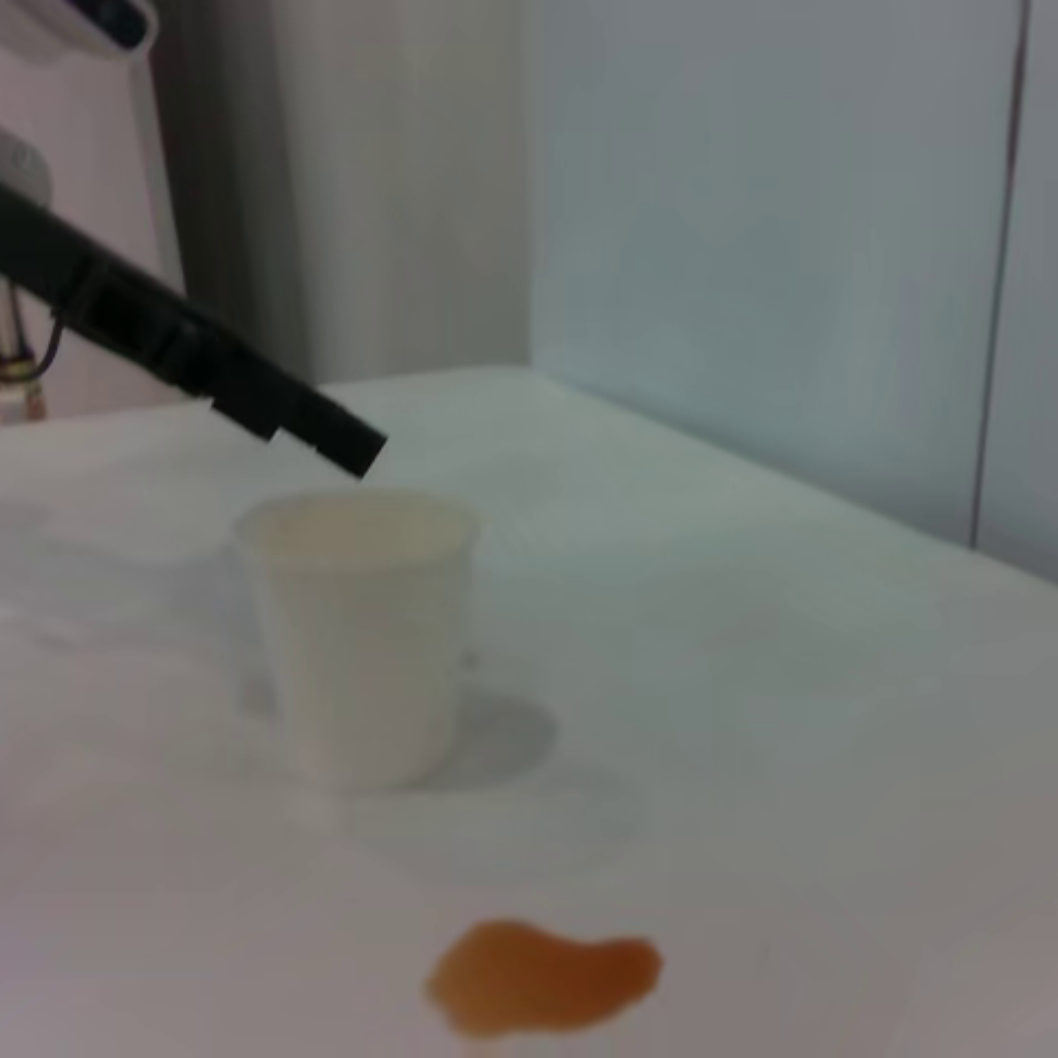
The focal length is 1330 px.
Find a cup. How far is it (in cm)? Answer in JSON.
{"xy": [358, 638], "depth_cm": 39.6}
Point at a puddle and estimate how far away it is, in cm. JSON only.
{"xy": [541, 977], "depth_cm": 34.2}
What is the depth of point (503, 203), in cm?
119.8
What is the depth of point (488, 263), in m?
1.24
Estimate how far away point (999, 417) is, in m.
0.63
